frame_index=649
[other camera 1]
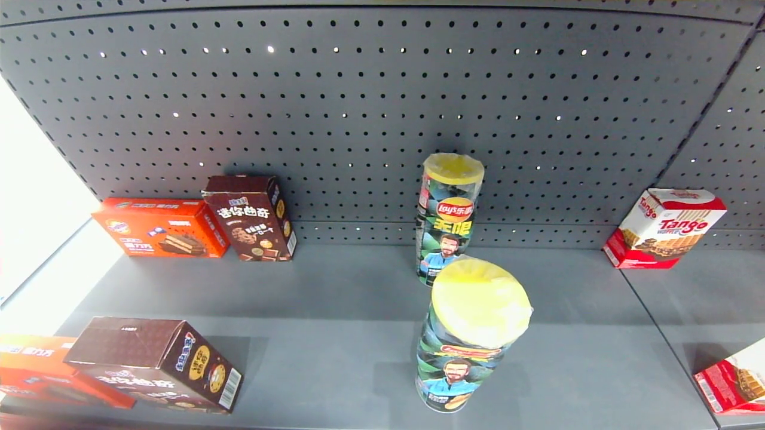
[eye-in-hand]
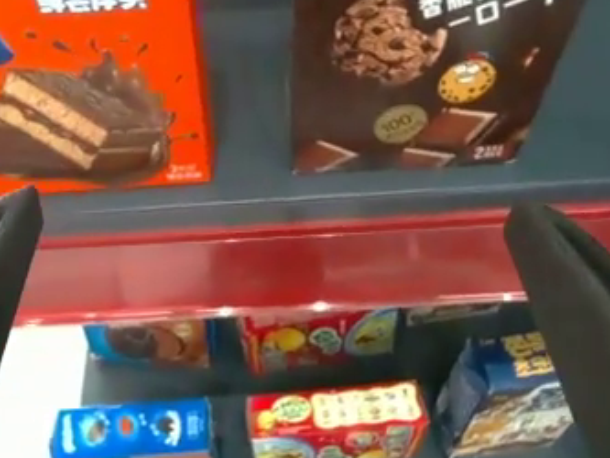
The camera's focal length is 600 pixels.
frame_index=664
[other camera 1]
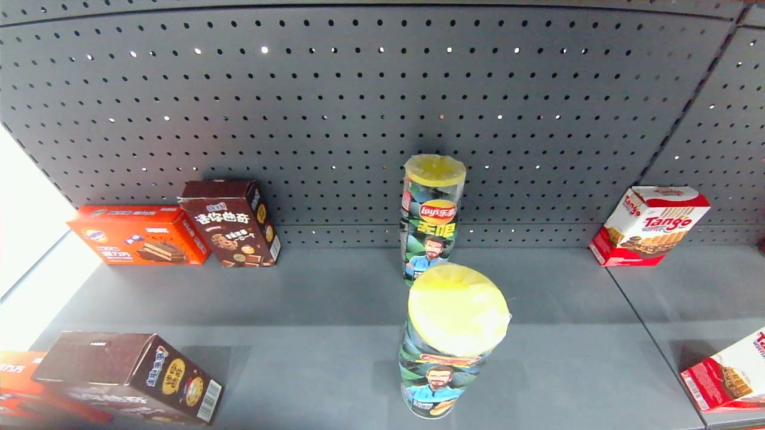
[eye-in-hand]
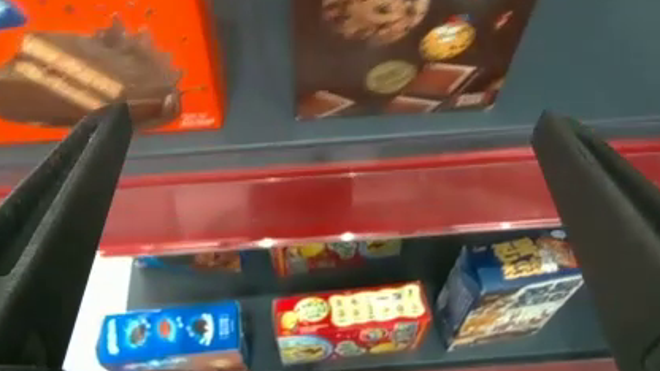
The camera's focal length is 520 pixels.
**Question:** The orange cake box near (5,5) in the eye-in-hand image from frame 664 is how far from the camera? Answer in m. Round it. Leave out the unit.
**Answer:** 0.17

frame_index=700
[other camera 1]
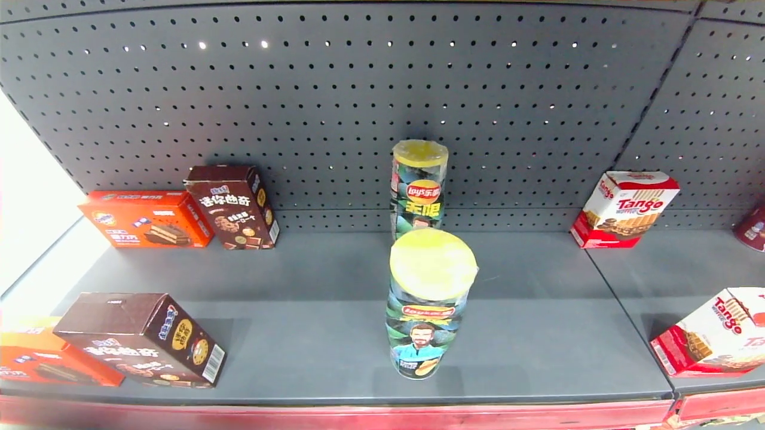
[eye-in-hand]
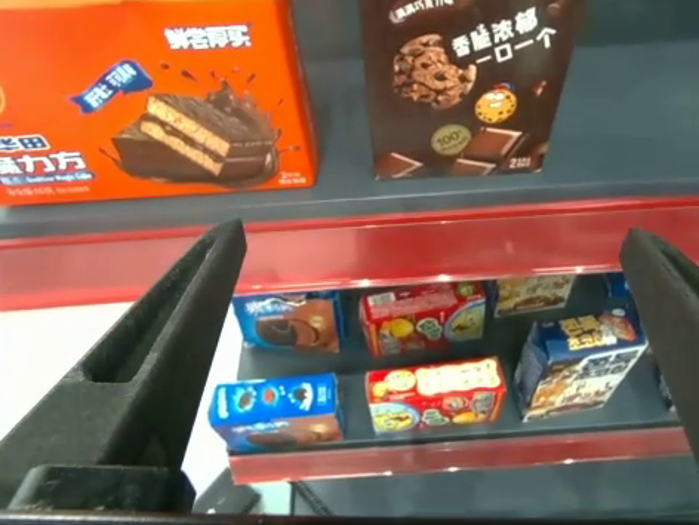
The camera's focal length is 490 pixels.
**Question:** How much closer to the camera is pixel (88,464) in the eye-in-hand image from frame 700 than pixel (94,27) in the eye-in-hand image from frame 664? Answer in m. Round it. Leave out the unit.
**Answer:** 0.11

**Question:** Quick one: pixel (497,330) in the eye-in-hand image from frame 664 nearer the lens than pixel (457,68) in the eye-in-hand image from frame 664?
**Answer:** no

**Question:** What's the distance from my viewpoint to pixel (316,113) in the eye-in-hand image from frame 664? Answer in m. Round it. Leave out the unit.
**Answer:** 0.23

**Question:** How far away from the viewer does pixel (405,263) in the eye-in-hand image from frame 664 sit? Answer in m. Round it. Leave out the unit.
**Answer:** 0.61

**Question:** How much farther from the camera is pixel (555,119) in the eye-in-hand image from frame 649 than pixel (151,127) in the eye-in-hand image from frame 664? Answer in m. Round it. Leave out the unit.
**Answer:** 0.05

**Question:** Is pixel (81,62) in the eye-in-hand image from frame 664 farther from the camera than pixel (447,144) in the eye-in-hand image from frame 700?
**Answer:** no

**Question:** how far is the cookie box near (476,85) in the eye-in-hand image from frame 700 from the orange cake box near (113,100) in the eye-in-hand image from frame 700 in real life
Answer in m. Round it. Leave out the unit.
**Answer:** 0.16

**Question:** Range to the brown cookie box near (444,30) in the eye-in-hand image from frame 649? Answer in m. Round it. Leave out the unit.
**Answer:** 0.20

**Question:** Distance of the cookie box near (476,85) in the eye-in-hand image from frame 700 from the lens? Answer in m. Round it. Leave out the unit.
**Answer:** 0.21

